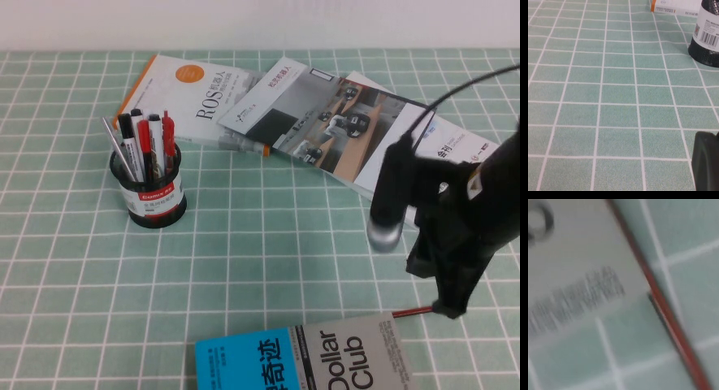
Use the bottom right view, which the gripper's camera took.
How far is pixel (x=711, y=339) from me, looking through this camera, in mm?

266 millimeters from the camera.

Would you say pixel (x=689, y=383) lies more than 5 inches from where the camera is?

Yes

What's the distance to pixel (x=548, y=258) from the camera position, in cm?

Its depth is about 21.7 centimeters.

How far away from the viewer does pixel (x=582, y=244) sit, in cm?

Roughly 21.9 centimeters from the viewpoint.

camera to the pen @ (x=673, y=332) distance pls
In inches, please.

About 10.1 inches.

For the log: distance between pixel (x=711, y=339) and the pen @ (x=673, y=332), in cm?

Close to 2.1 centimeters.

